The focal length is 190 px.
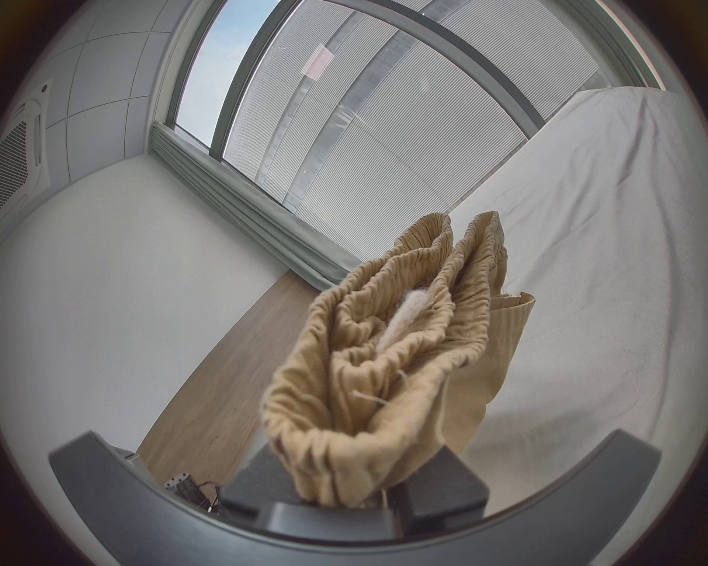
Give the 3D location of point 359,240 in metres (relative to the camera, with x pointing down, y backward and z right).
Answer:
(-0.290, -1.280, 0.042)

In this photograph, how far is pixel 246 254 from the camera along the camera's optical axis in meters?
1.24

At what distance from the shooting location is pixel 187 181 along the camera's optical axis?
114.6cm

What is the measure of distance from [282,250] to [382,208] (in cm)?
70.5

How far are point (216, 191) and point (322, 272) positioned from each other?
3.266 feet

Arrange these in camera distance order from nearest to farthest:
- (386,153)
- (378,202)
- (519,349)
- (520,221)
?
(519,349), (520,221), (386,153), (378,202)

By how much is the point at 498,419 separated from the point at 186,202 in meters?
2.01

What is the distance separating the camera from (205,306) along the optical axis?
0.89 metres

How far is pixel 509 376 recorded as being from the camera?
21.7 cm

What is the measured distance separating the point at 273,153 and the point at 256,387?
1421 millimetres

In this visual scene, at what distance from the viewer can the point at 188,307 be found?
2.721 ft

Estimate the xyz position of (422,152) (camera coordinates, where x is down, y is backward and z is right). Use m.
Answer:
(-0.708, -0.874, 0.374)

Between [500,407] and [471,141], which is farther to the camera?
[471,141]

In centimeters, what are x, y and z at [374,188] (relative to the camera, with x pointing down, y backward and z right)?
(-56.2, -106.8, 12.5)

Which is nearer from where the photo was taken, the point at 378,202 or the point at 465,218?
the point at 465,218

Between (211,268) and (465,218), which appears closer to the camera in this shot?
(465,218)

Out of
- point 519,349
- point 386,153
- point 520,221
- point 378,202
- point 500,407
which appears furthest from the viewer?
point 378,202

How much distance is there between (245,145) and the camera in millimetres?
1092

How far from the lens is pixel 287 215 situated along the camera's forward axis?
3.835 ft

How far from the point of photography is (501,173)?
63.4 cm

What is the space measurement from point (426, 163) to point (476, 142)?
301 millimetres

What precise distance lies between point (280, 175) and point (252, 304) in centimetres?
89.0

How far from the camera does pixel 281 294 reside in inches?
46.46
